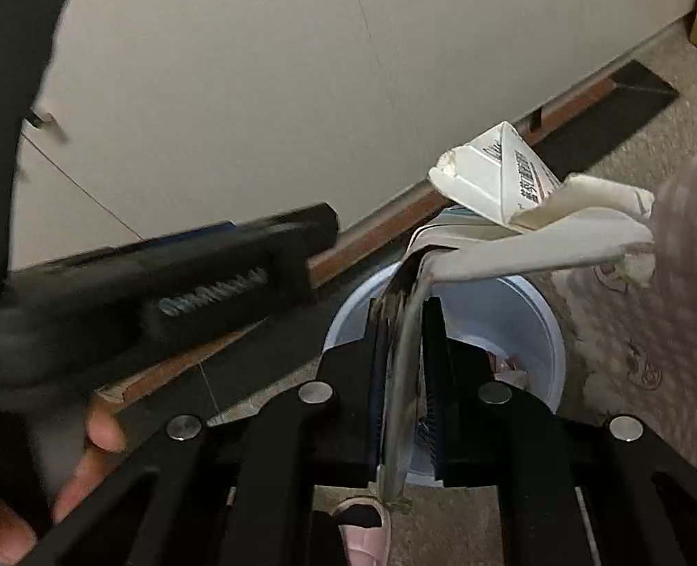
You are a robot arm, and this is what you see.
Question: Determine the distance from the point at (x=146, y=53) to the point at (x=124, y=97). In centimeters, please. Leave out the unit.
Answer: 5

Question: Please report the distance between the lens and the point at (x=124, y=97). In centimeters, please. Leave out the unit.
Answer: 36

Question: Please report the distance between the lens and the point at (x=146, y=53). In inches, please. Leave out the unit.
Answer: 13

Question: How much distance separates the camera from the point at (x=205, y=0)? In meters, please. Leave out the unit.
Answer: 0.32

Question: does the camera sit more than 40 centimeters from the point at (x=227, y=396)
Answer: yes

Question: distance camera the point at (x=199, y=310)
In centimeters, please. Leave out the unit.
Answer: 9

